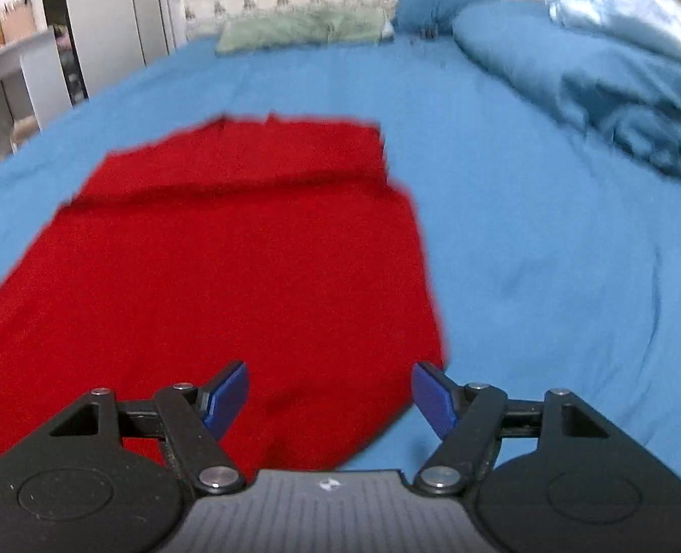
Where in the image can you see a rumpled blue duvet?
(626, 98)

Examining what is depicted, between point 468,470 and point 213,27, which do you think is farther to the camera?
point 213,27

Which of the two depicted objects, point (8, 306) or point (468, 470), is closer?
point (468, 470)

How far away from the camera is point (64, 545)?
33mm

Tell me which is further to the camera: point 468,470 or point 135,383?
point 135,383

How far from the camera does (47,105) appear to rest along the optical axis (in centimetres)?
95.0

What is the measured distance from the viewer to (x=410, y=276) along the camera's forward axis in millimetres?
340

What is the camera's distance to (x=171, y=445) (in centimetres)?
6.9

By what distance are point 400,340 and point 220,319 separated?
0.146 m

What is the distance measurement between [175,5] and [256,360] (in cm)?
175.5

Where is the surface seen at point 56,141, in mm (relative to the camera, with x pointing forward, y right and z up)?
(703, -697, 351)

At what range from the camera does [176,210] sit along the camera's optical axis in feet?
1.394

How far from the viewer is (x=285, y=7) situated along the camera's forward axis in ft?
4.346

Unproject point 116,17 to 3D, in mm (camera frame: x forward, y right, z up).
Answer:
(1277, -1066, 1292)

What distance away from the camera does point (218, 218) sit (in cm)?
40.9

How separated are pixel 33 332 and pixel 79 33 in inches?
60.22

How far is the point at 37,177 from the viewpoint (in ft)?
1.826

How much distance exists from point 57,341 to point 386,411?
294 millimetres
